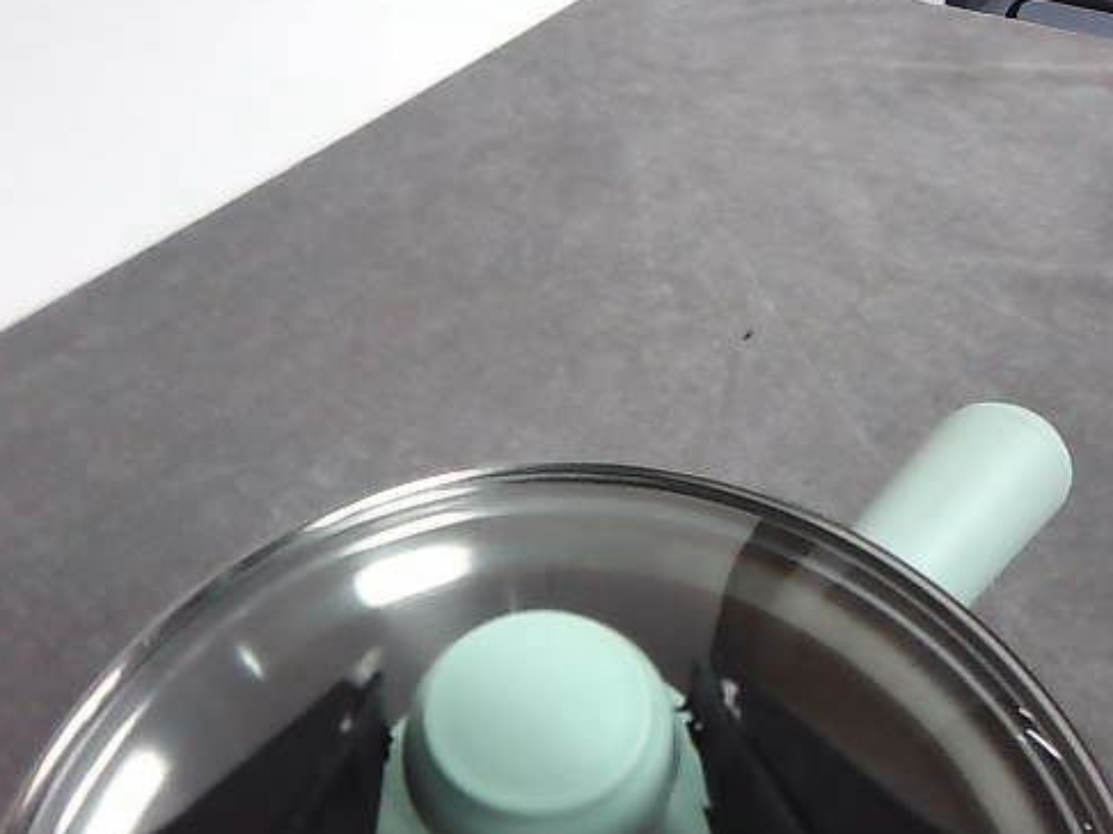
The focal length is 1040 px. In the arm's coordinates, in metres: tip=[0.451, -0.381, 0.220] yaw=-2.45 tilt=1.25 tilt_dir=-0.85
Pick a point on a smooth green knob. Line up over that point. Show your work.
Smooth green knob: pixel (548, 722)
Spot straight below the gripper: (552, 696)
Gap right in the picture ~ 0.000 m
Gap up in the picture ~ -0.006 m
Picture right, in the arm's axes = (cos(yaw), sin(yaw)) = (cos(-2.45), sin(-2.45)) = (-0.770, -0.638)
Picture up, in the arm's axes = (-sin(yaw), cos(yaw)) = (0.638, -0.770)
Move = gap right * picture right + gap up * picture up = 0.000 * (-0.770, -0.638) + (-0.006) * (0.638, -0.770) = (-0.004, 0.005) m
Target = tip + move = (0.451, -0.381) + (-0.004, 0.005) = (0.447, -0.376) m
Distance to move = sqrt((-0.004)**2 + 0.005**2) = 0.006 m
Lined up to begin with (within 0.02 m)? 0.006 < 0.02, so yes
